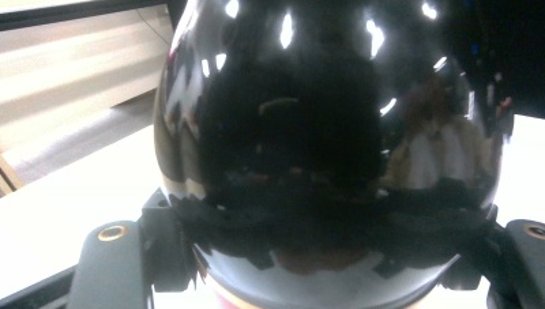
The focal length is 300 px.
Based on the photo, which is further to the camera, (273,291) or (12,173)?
(12,173)

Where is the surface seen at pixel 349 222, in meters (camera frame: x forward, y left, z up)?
(0.056, -0.015, -0.013)

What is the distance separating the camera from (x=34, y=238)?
0.239m

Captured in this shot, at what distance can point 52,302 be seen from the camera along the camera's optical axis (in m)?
0.063

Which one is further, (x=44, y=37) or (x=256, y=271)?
(x=44, y=37)

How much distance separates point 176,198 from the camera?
0.071 m

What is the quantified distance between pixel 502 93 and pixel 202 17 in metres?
0.060

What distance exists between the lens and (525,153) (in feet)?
1.022

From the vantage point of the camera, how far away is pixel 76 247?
0.231 meters

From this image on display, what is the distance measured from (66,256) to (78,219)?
0.038m

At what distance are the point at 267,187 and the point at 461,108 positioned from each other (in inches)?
1.48

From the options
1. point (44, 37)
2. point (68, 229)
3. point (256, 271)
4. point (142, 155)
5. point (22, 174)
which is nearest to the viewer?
point (256, 271)

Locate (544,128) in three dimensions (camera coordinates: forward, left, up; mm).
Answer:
(351, -330, 31)

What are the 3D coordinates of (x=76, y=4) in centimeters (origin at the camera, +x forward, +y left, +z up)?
(86.7, 57.4, 44.1)

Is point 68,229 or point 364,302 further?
point 68,229

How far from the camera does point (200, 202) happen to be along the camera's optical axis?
65mm

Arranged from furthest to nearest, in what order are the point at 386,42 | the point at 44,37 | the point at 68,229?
the point at 44,37 → the point at 68,229 → the point at 386,42

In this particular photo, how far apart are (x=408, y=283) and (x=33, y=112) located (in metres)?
1.516

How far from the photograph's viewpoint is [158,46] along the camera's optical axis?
62.47 inches

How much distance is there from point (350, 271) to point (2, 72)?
4.802 feet

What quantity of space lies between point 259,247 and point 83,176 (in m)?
0.342

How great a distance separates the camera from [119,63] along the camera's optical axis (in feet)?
4.705

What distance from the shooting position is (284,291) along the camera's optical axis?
0.071 m
